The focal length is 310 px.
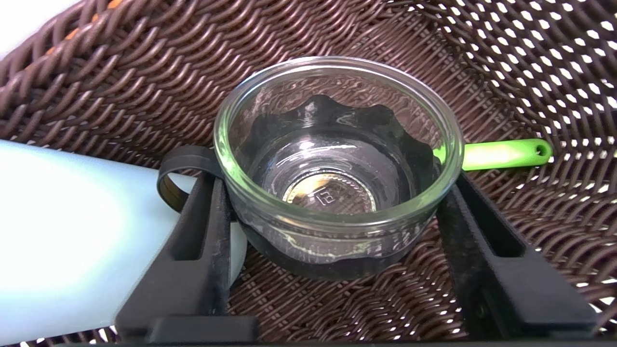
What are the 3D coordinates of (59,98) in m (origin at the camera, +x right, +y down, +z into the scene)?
(-0.100, -0.030, 0.126)

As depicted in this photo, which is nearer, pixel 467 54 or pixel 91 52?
pixel 91 52

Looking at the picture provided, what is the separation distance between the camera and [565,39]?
136mm

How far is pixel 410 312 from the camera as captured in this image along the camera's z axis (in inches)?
5.96

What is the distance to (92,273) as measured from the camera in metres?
0.106

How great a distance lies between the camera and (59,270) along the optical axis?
9.9cm

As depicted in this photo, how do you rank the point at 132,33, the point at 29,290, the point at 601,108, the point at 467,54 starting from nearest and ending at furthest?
1. the point at 29,290
2. the point at 132,33
3. the point at 601,108
4. the point at 467,54

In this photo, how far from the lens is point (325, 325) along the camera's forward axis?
18.3 cm

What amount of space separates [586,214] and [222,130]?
0.518ft

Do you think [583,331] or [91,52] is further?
[91,52]

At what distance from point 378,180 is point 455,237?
0.036m

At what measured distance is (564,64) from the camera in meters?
0.143

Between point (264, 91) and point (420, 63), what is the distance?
125mm

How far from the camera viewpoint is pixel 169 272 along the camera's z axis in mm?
64

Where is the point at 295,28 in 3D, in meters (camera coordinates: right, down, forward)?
(-0.005, -0.076, 0.165)

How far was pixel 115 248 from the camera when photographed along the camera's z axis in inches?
4.34

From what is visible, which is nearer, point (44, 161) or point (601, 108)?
point (44, 161)

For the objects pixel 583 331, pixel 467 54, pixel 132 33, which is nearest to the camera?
pixel 583 331

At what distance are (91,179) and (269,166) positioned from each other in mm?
64

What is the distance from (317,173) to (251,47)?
0.083 metres

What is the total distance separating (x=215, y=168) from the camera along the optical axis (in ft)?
0.306

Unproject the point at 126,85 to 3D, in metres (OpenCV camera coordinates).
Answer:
(-0.079, -0.038, 0.136)
